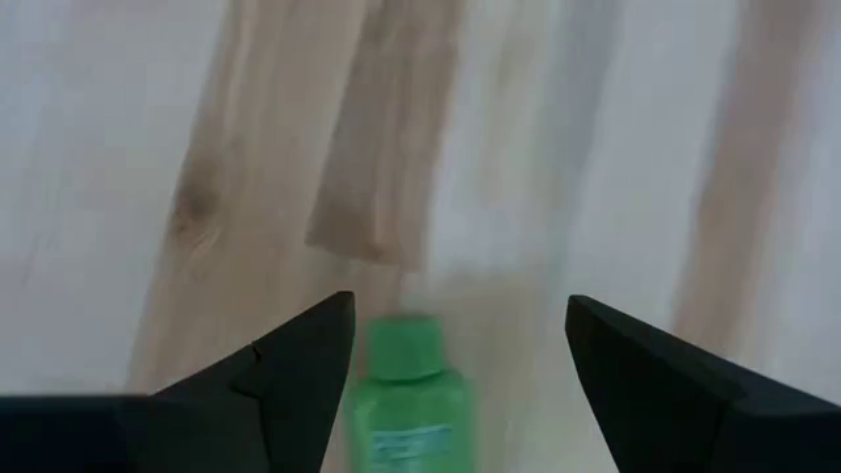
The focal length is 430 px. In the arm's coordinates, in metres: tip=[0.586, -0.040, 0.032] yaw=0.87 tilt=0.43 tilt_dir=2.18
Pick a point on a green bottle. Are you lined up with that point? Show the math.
Green bottle: at (410, 405)
Where the gripper would land: (441, 299)
Error right in the picture ≈ -0.013 m
Error up in the picture ≈ -0.027 m
Picture right, in the arm's axes = (cos(yaw), sin(yaw)) = (cos(0.87), sin(0.87)) = (0.645, 0.764)
Picture up, in the arm's axes = (-sin(yaw), cos(yaw)) = (-0.764, 0.645)
Move = error right × picture right + error up × picture up = -0.013 × (0.645, 0.764) + (-0.027) × (-0.764, 0.645) = (0.012, -0.027) m
Goal = tip + move = (0.586, -0.040) + (0.012, -0.027) = (0.598, -0.067) m
Length of the move = √(0.012² + (-0.027)²) = 0.030 m
Lined up (within 0.02 m)? 0.030 ≥ 0.02, so no
